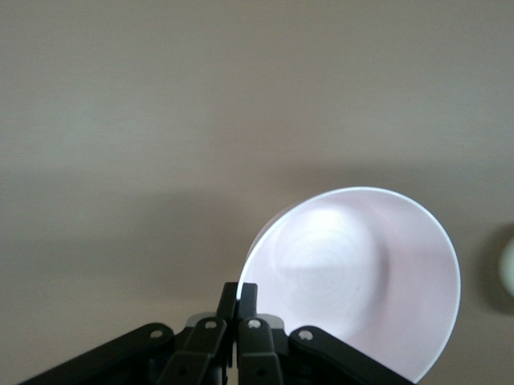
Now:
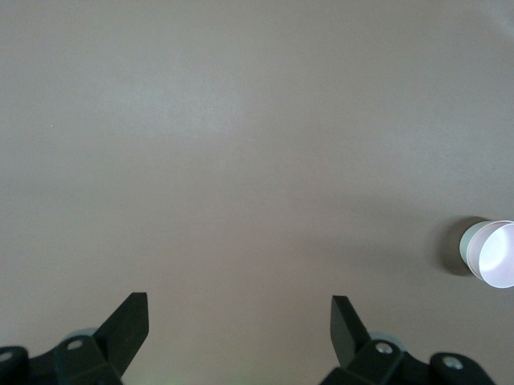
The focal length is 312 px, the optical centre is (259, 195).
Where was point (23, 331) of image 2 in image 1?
out of view
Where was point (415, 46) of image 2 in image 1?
out of view
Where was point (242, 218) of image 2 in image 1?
[141, 309]
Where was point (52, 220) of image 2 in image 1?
out of view
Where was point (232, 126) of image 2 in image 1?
[85, 154]
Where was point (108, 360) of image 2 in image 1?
on the gripper
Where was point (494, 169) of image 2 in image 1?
out of view
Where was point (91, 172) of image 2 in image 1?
out of view
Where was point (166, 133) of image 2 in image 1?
out of view
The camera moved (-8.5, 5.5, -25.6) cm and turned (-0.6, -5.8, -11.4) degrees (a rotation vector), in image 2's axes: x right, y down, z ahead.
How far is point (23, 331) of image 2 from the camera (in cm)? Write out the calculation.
In image 1: out of view, so can't triangulate
Depth: about 69.0 cm
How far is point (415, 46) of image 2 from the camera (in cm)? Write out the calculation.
In image 1: out of view, so can't triangulate
Depth: about 55.2 cm
